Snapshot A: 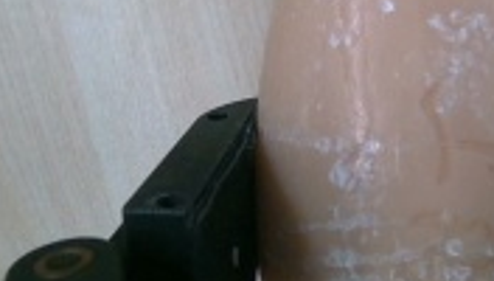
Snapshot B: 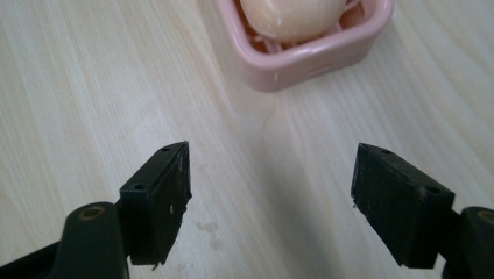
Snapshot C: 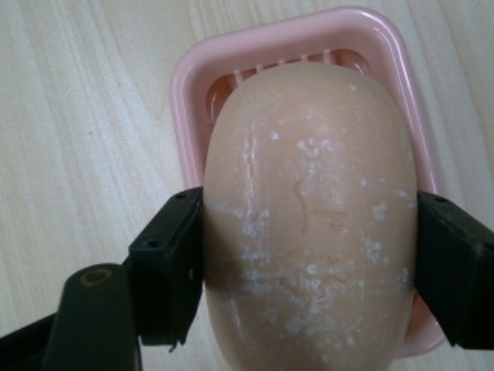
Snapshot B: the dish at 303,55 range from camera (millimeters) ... 125
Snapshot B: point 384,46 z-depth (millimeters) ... 156
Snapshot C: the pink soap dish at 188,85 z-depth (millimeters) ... 120
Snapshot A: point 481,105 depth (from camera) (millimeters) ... 68
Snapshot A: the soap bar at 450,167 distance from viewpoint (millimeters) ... 68
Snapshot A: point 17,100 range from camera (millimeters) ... 163
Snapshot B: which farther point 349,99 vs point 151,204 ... point 349,99
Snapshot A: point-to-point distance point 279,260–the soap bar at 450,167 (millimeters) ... 27
